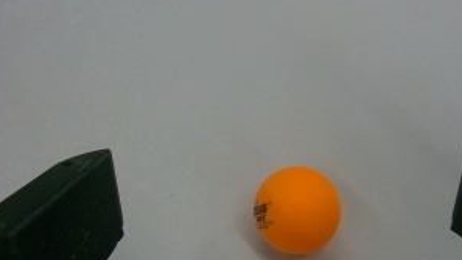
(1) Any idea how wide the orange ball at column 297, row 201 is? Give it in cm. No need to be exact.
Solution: around 4 centimetres
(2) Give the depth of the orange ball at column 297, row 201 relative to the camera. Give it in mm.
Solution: around 142 millimetres
